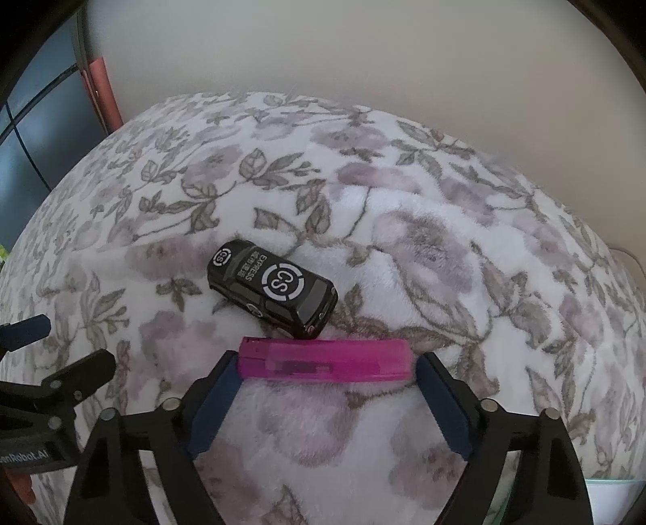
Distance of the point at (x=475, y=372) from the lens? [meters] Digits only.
0.109

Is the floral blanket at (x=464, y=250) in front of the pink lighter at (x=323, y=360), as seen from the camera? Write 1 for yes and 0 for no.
0

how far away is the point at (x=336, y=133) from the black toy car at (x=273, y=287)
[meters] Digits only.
0.194

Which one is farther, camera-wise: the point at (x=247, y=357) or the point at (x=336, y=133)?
point at (x=336, y=133)

